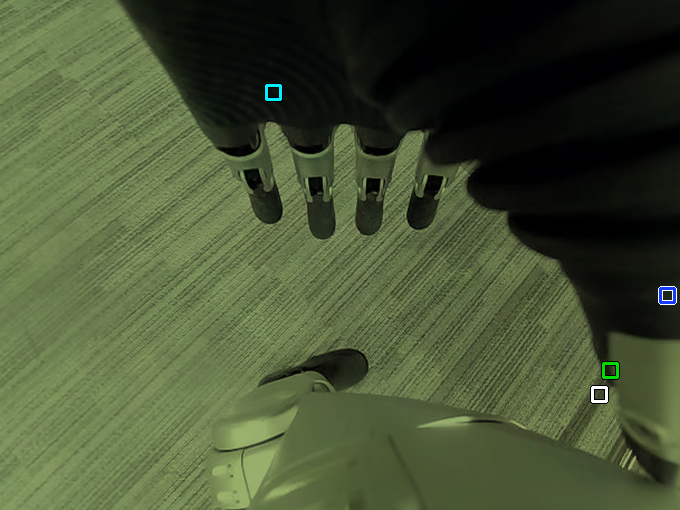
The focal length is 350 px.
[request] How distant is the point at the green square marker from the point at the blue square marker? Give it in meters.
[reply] It comes to 0.028 m.
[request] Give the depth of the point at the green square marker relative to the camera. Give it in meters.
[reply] About 0.086 m.
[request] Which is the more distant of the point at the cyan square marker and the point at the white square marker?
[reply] That's the point at the white square marker.
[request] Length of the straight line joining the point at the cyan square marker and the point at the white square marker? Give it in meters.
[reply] Approximately 0.703 m.
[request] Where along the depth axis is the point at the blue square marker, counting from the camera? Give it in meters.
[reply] Depth: 0.067 m.
